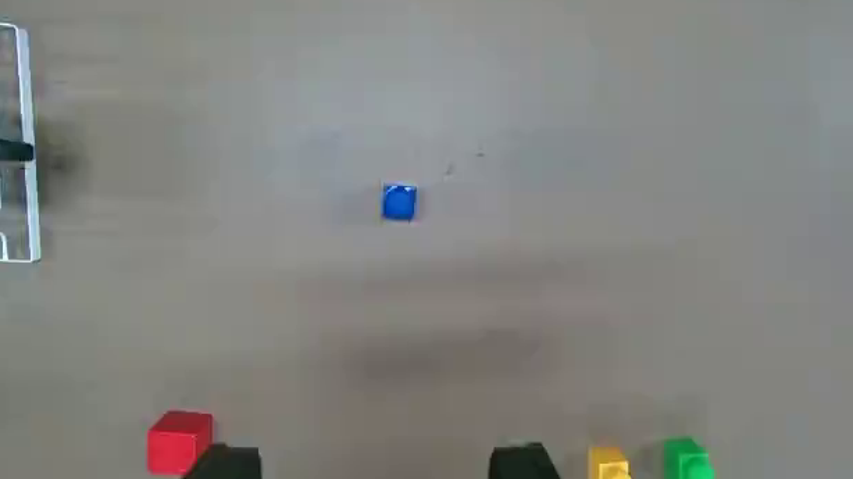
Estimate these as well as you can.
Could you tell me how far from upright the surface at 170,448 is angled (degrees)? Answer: 89
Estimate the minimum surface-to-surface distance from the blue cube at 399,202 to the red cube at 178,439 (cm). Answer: 28.3
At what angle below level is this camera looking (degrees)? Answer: 84
